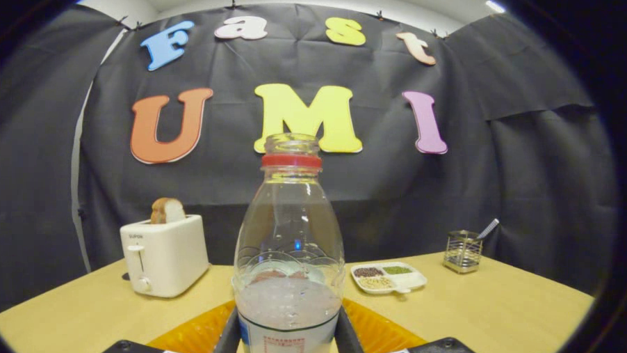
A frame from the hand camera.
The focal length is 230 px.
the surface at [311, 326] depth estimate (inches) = 3.3
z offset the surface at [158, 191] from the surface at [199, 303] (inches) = 10.7
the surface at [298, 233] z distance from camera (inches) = 3.8
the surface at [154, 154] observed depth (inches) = 23.6
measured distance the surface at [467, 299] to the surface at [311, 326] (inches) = 16.4
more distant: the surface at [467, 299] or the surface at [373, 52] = surface at [373, 52]
